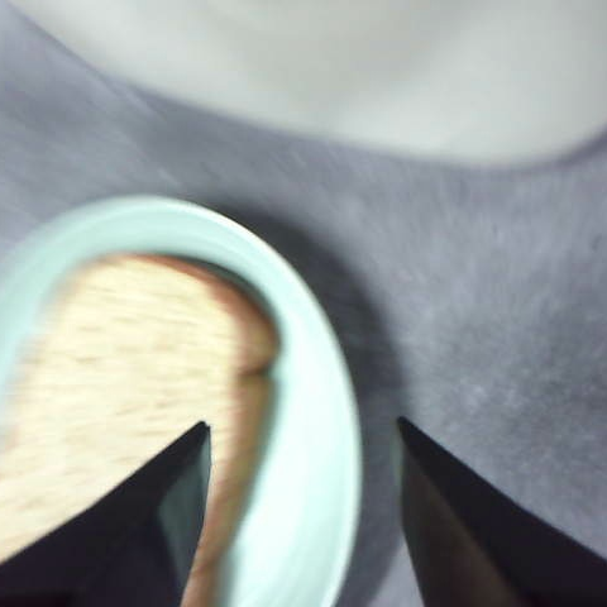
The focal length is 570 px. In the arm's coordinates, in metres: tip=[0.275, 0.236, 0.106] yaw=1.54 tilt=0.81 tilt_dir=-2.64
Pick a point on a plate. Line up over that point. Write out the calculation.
Plate: pixel (319, 404)
Spot straight below the gripper: (412, 455)
Gap right in the picture ≈ -0.031 m
Gap up in the picture ≈ 0.018 m
Picture right, in the arm's axes = (cos(yaw), sin(yaw)) = (cos(1.54), sin(1.54)) = (0.031, 1.000)
Picture up, in the arm's axes = (-sin(yaw), cos(yaw)) = (-1.000, 0.031)
Move = gap right · picture right + gap up · picture up = -0.031 · (0.031, 1.000) + 0.018 · (-1.000, 0.031) = (-0.019, -0.030) m
New position = tip + move = (0.275, 0.236) + (-0.019, -0.030) = (0.256, 0.206) m
Length of the move = √((-0.019)² + (-0.030)²) = 0.036 m
Lined up before the move (within 0.02 m)? 0.036 ≥ 0.02, so no
